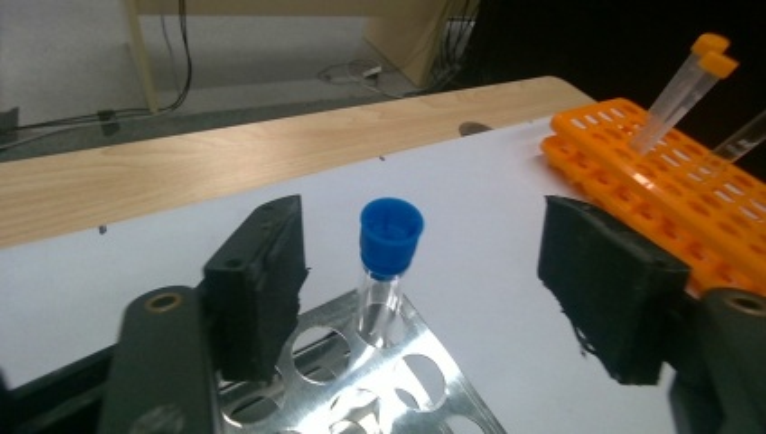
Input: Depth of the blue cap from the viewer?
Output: 10.0 cm
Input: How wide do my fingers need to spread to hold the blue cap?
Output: 1.4 cm
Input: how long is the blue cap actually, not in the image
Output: 2.1 cm
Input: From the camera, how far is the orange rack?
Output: 28.6 cm
